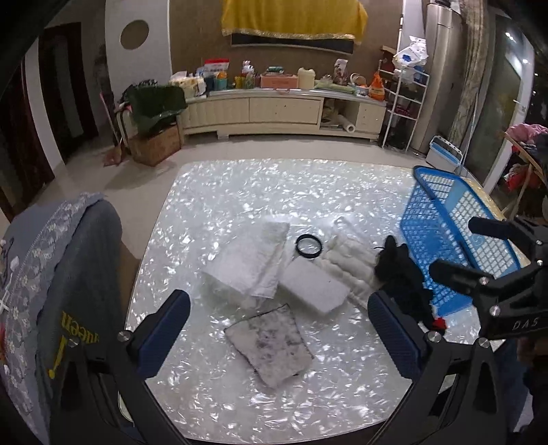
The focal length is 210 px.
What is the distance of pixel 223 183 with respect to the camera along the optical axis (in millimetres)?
452

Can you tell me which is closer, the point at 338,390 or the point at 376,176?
the point at 338,390

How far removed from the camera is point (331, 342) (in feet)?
0.796

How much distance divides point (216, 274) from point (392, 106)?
1.868 meters

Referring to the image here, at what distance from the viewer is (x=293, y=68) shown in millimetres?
1382

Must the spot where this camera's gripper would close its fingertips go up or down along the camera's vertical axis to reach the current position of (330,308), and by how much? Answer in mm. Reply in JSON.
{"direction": "down", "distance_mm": 69}

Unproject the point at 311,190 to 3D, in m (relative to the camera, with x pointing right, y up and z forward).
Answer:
(0.075, 0.085, 0.447)

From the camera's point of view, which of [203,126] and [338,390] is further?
[203,126]

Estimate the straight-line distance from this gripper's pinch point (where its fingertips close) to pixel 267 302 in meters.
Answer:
0.165

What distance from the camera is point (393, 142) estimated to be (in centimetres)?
163.1

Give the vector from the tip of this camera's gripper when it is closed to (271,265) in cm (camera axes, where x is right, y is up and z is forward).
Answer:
(-0.7, -1.4, 14.8)

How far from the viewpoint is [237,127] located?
1461 mm

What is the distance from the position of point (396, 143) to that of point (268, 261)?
1.963m

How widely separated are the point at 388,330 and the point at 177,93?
1445 millimetres

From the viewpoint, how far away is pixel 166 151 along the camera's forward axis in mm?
1311

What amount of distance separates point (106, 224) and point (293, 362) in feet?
1.884

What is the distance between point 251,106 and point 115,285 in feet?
4.634

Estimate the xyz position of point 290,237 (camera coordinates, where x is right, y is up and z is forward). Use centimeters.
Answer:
(2.4, -1.4, 35.9)

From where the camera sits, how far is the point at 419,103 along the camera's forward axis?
128.3 centimetres

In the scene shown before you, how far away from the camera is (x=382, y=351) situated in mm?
229

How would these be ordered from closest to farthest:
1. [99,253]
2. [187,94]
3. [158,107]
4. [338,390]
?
1. [338,390]
2. [99,253]
3. [158,107]
4. [187,94]

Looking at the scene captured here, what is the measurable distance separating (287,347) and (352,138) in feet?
6.081

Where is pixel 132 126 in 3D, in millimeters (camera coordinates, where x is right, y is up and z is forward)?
(-1108, 792, 1189)

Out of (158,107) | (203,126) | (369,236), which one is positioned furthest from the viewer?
(203,126)

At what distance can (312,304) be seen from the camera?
0.259 meters

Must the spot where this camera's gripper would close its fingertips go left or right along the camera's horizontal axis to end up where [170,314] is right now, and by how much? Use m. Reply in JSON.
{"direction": "left", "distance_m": 0.049}

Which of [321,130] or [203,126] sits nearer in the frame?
[203,126]
